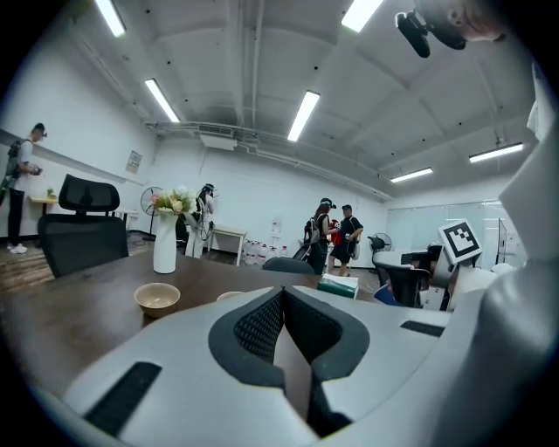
i need the depth for pixel (256,183)
Tell me briefly.
It's roughly 3.43 m from the lens.
Tell me the distance between the camera and pixel (265,172). Tell me briefly.
Roughly 3.49 m from the viewpoint.
Give me the depth of pixel (262,240). Tell me briefly.
It's 3.37 m away.
What distance separates pixel (210,174) from the camera? Tell me briefly.
Depth: 3.21 m.
I want to know how far pixel (268,272) is from the camera. Tell me briefly.
It's roughly 0.71 m from the lens.
